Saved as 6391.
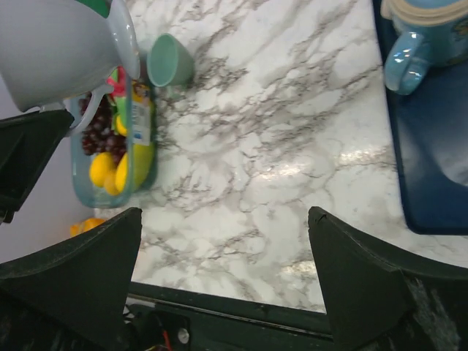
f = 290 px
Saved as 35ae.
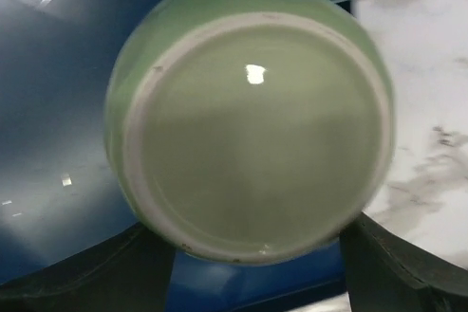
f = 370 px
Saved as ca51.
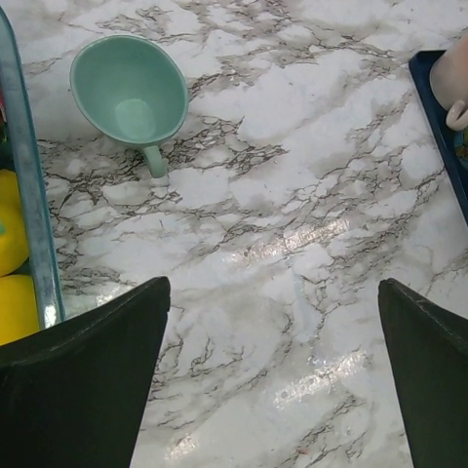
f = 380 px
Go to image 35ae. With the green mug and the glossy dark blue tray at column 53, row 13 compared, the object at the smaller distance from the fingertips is the green mug.
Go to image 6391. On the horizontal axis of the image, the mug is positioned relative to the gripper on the right.
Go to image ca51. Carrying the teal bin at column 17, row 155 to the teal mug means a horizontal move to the right in the frame.
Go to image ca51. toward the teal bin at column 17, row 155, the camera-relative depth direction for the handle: closer
